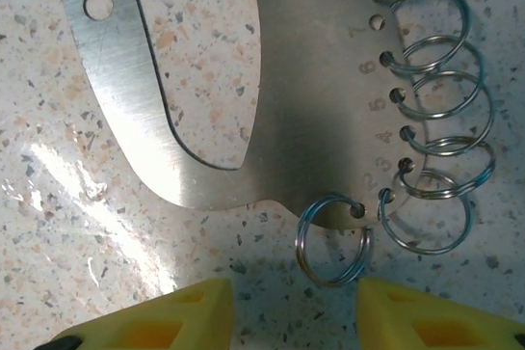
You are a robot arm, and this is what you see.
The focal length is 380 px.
The gripper's remaining advance to be level with the metal plate at (324, 136) is 2.6 centimetres.
Seen from the wrist camera, the metal plate at (324, 136) is offset from the fingertips by 0.8 centimetres to the right.
In the tool frame, the up-or-down offset from the tool line to the metal plate at (324, 136) is 3.2 centimetres up.
The horizontal offset in the image from the tool tip to the coiled spring at (453, 146) is 4.3 centimetres to the right.
In end-effector coordinates, the vertical delta from the gripper's pointing axis to the coiled spring at (453, 146) is 2.9 centimetres up.
Seen from the camera, the coiled spring at (453, 146) lies at a depth of 10.3 centimetres.
